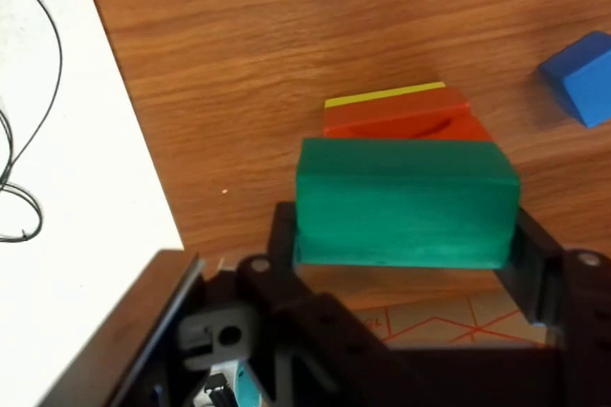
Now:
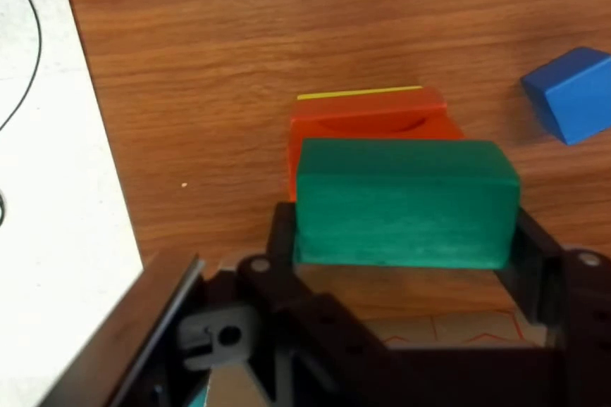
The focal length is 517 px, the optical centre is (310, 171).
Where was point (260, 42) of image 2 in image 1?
[286, 54]
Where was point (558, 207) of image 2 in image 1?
[582, 185]
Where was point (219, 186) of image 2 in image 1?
[257, 190]
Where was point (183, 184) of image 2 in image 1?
[224, 191]
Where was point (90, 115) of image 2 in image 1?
[115, 119]
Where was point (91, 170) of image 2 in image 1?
[120, 172]
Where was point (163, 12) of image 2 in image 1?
[194, 33]
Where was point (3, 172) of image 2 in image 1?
[37, 181]
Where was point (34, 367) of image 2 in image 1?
hidden
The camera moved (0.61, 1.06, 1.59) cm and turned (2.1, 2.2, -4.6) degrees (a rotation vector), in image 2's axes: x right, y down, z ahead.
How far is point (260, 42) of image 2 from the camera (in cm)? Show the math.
Match in image 1: (286, 54)
Lens distortion: small
Corrected for the turn = (286, 54) rotated by (-2.1, -2.2, 4.6) degrees = (275, 71)
Parallax in y = 71 − 42 = 29 px
Pixels from centre = 71 − 171 = -100 px
Depth = (focal length × move down − pixels from centre × move ahead) / parallax = (517 × 1.06 − (-100) × 1.59) / 29 = (548.02 − (-159)) / 29 = 707.02 / 29 = 24.4 cm
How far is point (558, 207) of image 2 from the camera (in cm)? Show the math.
Match in image 1: (582, 185)
Lens distortion: small
Corrected for the turn = (582, 185) rotated by (-2.1, -2.2, 4.6) degrees = (555, 224)
Parallax in y = 224 − 207 = 17 px
Pixels from centre = 224 − 171 = 53 px
Depth = (focal length × move down − pixels from centre × move ahead) / parallax = (517 × 1.06 − 53 × 1.59) / 17 = (548.02 − 84.27) / 17 = 463.75 / 17 = 27.3 cm
